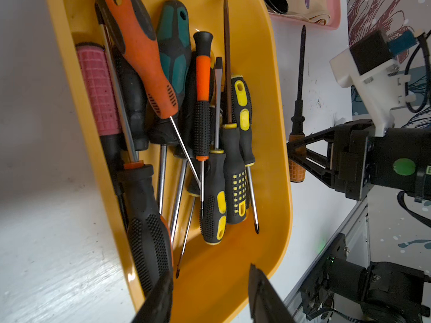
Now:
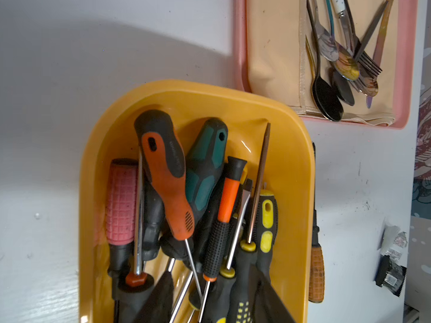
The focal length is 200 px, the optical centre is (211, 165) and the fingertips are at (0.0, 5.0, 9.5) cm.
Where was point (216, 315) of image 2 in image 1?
[216, 190]
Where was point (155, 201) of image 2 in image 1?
[133, 86]
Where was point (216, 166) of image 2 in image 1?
[185, 45]
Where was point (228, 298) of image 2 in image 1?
[222, 173]
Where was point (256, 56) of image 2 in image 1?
out of view
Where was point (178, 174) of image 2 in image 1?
[150, 35]
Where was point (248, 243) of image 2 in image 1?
[229, 123]
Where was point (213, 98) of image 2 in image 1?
out of view
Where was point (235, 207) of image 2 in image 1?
[211, 84]
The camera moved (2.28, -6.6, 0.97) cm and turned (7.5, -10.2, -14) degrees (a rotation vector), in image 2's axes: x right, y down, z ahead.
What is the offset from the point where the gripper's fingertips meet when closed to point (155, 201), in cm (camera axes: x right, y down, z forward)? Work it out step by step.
Same point in image 1: (133, 86)
Lens distortion: small
Without the rotation = (133, 86) rotated by (-7.5, 10.2, 14) degrees = (190, 107)
Disparity in y = 107 - 201 = -94 px
Pixels from centre = 107 - 165 = -58 px
Depth = (focal length * move down - pixels from centre * move ahead) / disparity = (200 * (-6.6) - (-58) * 0.97) / (-94) = (-1320 - (-56.26)) / (-94) = -1263.74 / (-94) = 13.4 cm
Right of the camera = (x - centre x) * depth / focal length = (155 - 211) * 13.4 / 200 = -3.8 cm
Down from the camera = (y - centre y) * depth / focal length = (201 - 165) * 13.4 / 200 = 2.4 cm
From the fingertips = (right, down, depth) - fingertips = (-3.8, 2.4, 13.4) - (0.0, 5.0, 9.5) = (-3.8, -2.6, 3.9) cm
Would closing now pinch that exact spot? no
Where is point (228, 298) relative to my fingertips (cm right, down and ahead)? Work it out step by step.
Same point in image 1: (222, 173)
Lens distortion: small, but non-square pixels can throw off triangulation
Depth by eye: about 16.6 cm
Right of the camera: about 1.4 cm
Down from the camera: about 10.4 cm
From the fingertips = (right, down, depth) - fingertips = (1.4, 10.4, 16.6) - (0.0, 5.0, 9.5) = (1.4, 5.4, 7.1) cm
Would closing now pinch that exact spot? no
